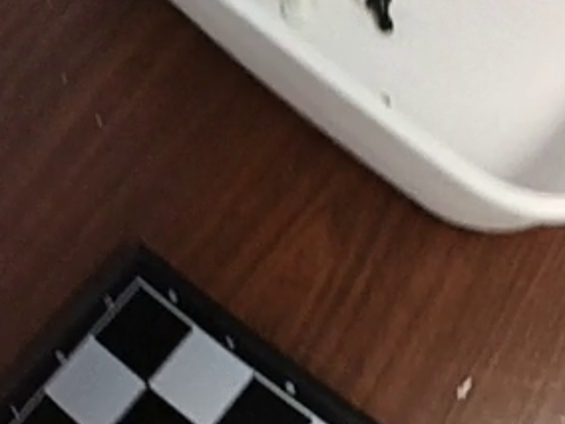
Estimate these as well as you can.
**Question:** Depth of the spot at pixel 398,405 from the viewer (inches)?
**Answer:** 11.3

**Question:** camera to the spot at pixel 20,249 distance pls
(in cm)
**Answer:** 30.5

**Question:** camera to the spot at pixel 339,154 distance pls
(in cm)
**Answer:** 33.7

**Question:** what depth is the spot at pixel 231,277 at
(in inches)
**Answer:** 12.1

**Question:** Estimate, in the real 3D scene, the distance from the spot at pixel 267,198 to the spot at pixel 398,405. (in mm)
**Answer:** 116

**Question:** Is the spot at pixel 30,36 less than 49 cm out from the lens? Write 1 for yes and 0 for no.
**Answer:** 1

